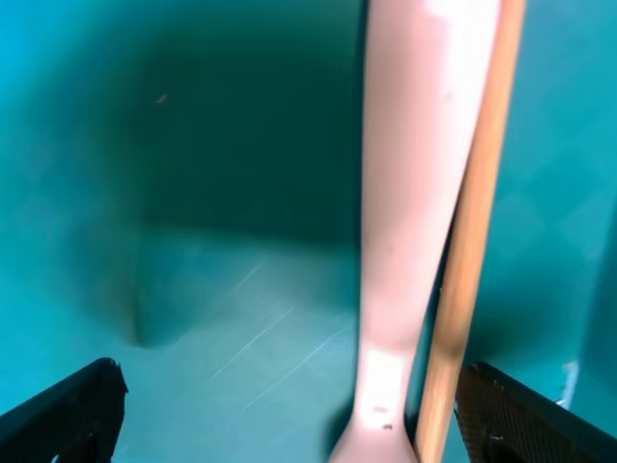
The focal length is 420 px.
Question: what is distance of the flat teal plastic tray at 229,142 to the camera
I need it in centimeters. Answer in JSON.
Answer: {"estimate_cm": 9.0}

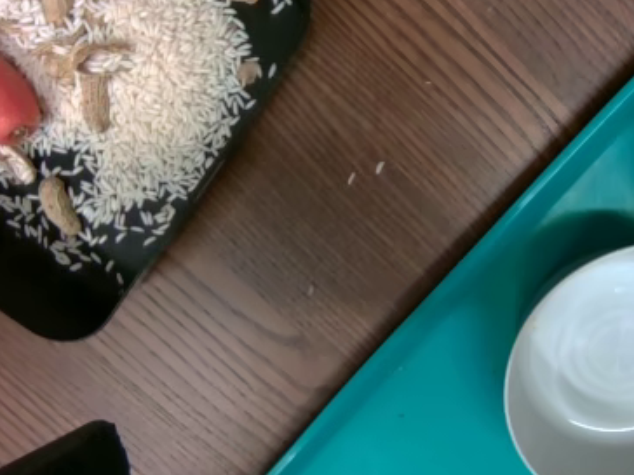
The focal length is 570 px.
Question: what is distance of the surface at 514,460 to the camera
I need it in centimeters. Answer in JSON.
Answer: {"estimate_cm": 26.9}

